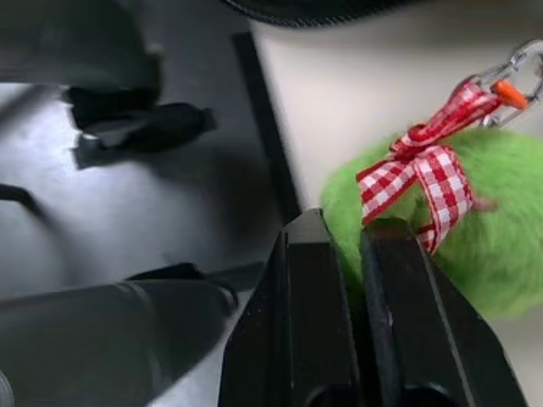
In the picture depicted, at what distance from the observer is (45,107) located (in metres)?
0.864

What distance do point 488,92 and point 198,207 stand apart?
76.4 cm

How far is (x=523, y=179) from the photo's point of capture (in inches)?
3.72

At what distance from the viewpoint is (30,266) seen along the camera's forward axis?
0.853 meters

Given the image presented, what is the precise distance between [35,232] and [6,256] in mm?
55

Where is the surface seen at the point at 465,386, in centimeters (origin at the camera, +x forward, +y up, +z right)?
(6.3, -2.0, 2.1)

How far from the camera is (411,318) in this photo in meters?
0.068

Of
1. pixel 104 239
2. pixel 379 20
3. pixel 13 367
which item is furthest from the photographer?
pixel 104 239

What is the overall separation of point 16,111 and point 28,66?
521mm

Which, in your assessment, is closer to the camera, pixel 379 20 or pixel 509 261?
pixel 509 261

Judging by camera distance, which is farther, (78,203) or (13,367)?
(78,203)

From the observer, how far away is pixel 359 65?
13.3cm

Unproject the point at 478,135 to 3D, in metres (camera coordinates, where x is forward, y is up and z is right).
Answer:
(0.098, 0.012, 0.036)

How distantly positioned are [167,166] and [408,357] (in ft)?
2.671

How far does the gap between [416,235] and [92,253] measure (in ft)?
2.689

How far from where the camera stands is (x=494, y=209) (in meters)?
0.093

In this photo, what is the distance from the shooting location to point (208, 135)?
85.7 cm

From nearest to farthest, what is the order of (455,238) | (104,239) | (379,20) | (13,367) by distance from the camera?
(455,238)
(379,20)
(13,367)
(104,239)

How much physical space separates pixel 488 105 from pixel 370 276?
0.045m

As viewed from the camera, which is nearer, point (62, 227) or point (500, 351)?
point (500, 351)

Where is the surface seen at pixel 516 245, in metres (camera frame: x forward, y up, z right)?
(0.094, -0.007, 0.041)

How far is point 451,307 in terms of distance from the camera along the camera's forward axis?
0.071 metres

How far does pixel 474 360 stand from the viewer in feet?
0.216
